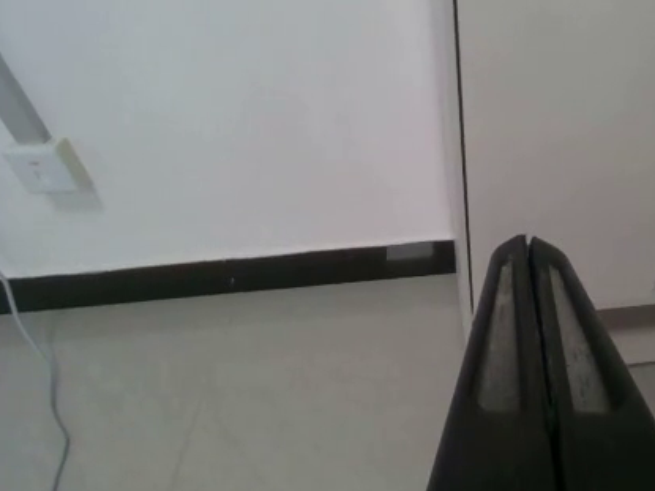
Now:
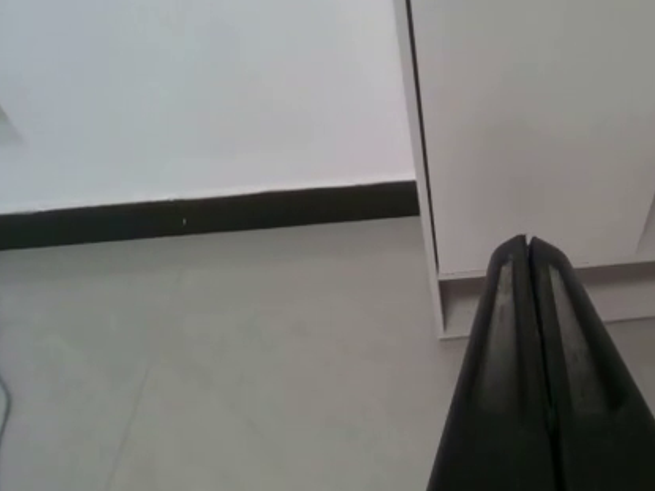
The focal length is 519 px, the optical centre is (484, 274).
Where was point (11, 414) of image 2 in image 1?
[70, 456]
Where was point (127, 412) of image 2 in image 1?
[178, 453]
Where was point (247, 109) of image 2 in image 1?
[300, 177]
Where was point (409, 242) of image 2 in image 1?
[443, 299]
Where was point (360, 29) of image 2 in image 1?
[403, 107]
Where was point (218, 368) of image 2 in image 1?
[264, 411]
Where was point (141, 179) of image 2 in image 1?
[199, 240]
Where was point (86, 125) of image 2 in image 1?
[158, 192]
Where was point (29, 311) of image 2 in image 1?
[89, 362]
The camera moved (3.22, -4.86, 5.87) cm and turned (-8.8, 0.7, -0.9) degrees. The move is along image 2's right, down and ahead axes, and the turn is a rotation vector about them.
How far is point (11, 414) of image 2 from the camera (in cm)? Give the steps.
Same point in image 1: (70, 456)
Lens distortion: small
With the camera's turn undone = (70, 456) rotated by (8.8, -0.7, 0.9) degrees = (74, 365)
Shift in x = 74 - 11 = 63 px
Pixels from centre = 74 - 484 = -410 px
Depth = (focal length * move right - pixels from centre * move ahead) / shift = (519 * 3.22 - (-410) * 5.87) / 63 = (1671.18 - (-2406.7)) / 63 = 4077.88 / 63 = 64.7 cm
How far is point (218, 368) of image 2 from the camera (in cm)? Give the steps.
Same point in image 1: (264, 411)
Lens distortion: small
With the camera's turn undone = (264, 411) rotated by (8.8, -0.7, 0.9) degrees = (261, 326)
Shift in x = 261 - 218 = 43 px
Pixels from centre = 261 - 484 = -223 px
Depth = (focal length * move right - pixels from centre * move ahead) / shift = (519 * 3.22 - (-223) * 5.87) / 43 = (1671.18 - (-1309.01)) / 43 = 2980.19 / 43 = 69.3 cm
